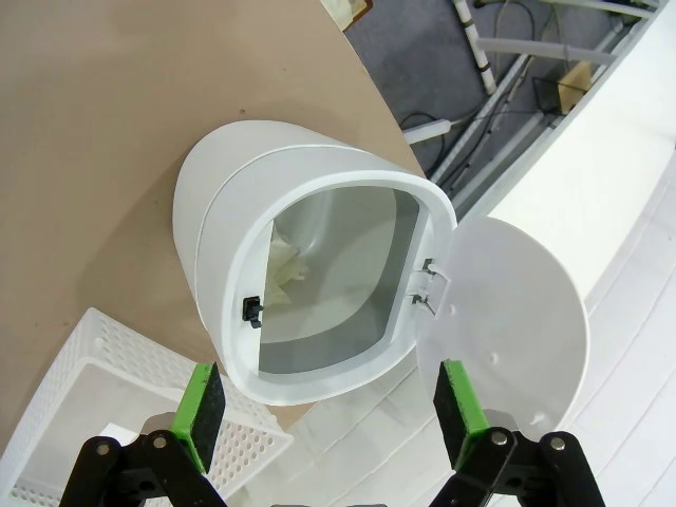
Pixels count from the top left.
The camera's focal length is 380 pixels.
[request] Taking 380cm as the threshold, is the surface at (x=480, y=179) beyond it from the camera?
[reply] No.
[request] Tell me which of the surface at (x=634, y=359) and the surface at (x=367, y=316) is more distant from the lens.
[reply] surface at (x=634, y=359)
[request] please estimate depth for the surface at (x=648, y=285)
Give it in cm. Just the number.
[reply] 113.5
